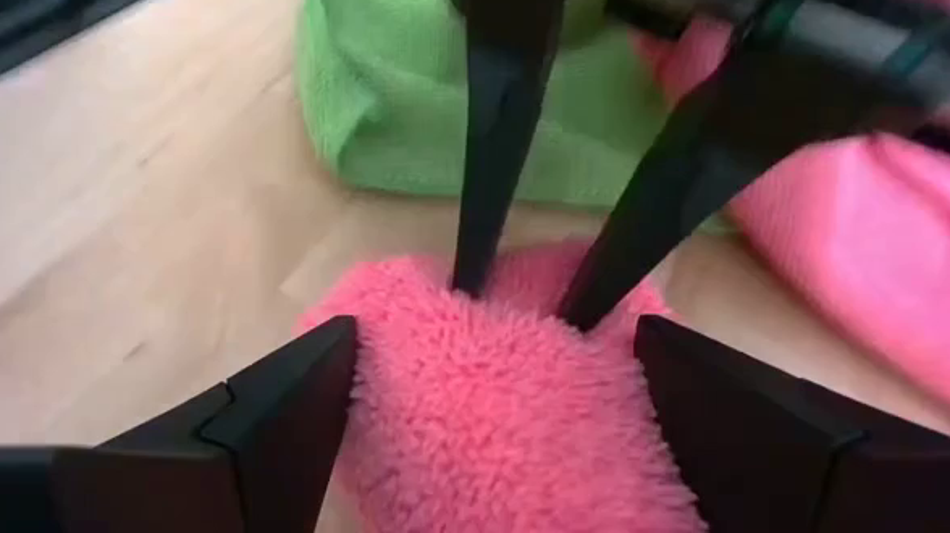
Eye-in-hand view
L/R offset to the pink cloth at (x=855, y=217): 0.114 m to the right
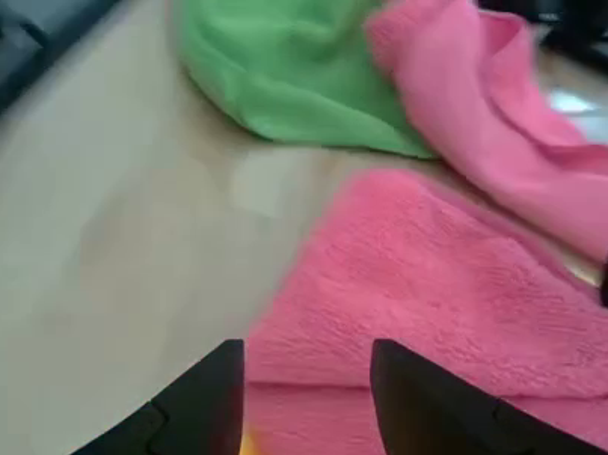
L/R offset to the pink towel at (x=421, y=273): 0.044 m to the right
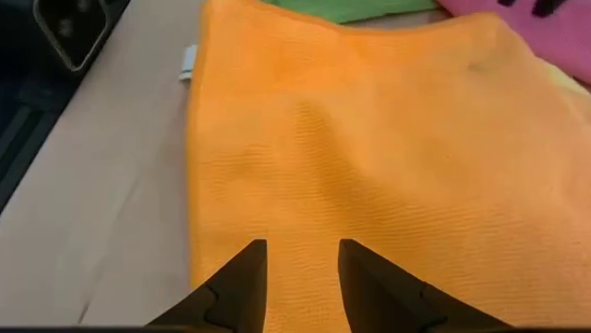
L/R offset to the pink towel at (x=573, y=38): 0.199 m to the right
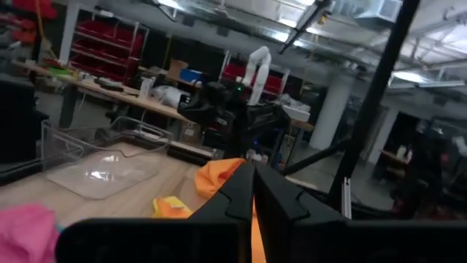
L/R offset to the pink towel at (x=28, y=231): 0.249 m to the left
